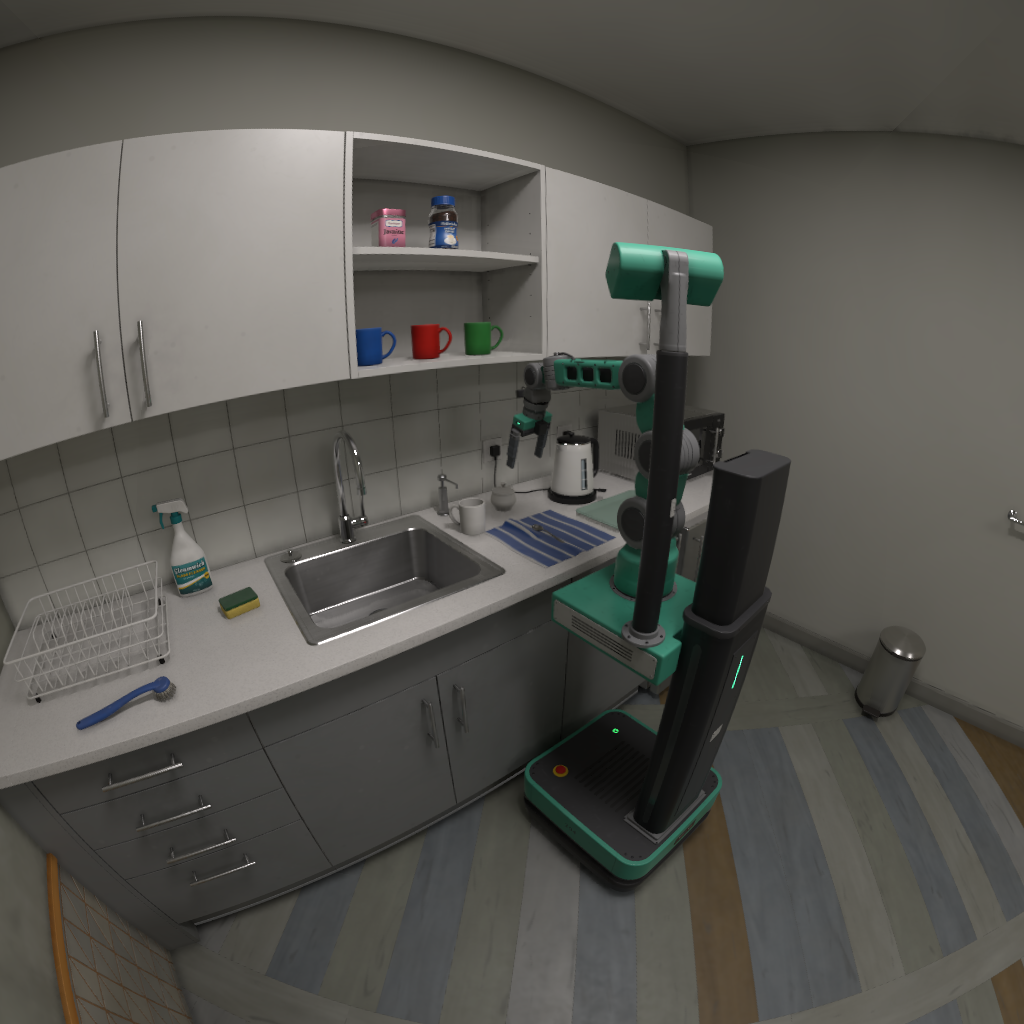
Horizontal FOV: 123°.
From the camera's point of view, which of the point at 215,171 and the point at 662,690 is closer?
the point at 215,171

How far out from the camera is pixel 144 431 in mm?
990

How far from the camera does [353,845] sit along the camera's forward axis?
1101 mm

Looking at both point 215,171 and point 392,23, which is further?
point 392,23

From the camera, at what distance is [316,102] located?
37.21 inches

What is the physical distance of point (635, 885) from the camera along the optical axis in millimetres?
1071

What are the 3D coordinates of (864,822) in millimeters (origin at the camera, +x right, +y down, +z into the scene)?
(1308, 1152, 1163)

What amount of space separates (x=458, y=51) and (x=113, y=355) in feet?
4.897

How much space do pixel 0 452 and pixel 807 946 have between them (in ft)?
7.810

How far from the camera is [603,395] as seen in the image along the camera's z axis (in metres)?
2.047

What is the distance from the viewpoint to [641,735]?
1.470 metres

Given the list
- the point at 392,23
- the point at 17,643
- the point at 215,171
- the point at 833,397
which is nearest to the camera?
the point at 215,171

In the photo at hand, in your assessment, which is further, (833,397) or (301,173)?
(833,397)

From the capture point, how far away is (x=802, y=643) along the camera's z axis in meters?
2.190

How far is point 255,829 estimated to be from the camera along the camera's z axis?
87.9 centimetres

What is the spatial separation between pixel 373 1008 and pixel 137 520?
1.501 meters

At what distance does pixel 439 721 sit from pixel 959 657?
7.612 feet

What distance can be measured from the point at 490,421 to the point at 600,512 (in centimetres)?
51.3

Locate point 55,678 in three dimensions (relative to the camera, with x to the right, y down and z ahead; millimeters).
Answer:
(-1066, 389, 703)

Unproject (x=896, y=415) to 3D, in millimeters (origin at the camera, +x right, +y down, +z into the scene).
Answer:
(1676, -421, 1583)

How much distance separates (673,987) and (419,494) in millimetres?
1771

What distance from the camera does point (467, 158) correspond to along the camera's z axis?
3.359 feet

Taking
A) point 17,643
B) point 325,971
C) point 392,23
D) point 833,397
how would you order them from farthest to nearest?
1. point 833,397
2. point 392,23
3. point 325,971
4. point 17,643
